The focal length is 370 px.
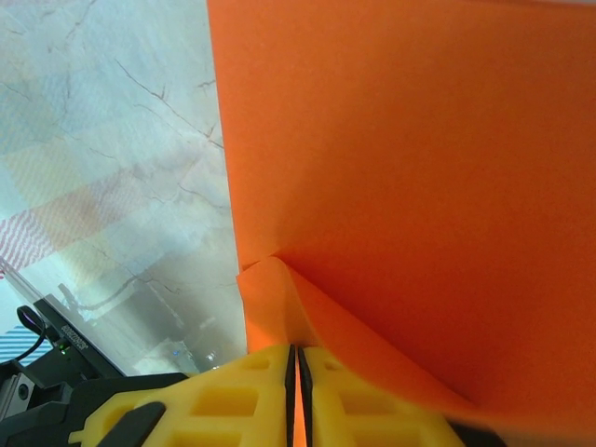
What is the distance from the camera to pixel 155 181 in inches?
3.87

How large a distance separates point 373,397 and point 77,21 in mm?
104

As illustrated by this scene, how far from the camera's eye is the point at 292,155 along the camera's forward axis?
6.3 cm

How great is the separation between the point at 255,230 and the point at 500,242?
4.7 centimetres

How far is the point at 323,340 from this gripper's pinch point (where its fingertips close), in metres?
0.02

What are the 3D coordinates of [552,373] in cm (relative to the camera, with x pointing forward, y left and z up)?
(5.3, -3.8, -2.2)

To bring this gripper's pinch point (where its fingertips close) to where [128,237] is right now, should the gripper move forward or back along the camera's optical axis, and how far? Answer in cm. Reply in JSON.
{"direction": "forward", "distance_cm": 4.0}

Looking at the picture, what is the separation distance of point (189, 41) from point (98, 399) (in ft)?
0.40

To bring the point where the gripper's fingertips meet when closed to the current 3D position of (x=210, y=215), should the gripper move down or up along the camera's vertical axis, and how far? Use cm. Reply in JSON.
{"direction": "up", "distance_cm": 3.7}

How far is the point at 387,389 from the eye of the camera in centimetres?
6.7

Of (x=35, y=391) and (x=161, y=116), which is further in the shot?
(x=35, y=391)

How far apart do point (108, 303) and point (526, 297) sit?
21.1 cm

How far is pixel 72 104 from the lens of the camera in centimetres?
10.9

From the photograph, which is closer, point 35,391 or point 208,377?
point 208,377

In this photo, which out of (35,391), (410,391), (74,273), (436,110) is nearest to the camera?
(436,110)

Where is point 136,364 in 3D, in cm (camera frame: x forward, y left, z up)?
(24.3, 10.5, -9.4)

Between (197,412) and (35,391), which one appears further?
(35,391)

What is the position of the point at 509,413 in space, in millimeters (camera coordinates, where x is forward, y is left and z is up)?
(60, -36, -31)

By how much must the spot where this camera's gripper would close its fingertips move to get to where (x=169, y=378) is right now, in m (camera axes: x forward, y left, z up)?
(0.044, 0.048, -0.023)

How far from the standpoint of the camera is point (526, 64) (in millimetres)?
37

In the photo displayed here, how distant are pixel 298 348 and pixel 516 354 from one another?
0.156 feet

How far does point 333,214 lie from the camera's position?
0.06 m

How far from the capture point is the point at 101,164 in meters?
0.12

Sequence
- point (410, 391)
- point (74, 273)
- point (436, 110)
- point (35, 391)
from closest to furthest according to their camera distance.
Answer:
1. point (436, 110)
2. point (410, 391)
3. point (35, 391)
4. point (74, 273)

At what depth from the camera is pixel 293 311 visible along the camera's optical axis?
85 millimetres

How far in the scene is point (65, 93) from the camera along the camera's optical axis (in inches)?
4.25

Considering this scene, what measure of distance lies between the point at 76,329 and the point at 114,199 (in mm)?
284
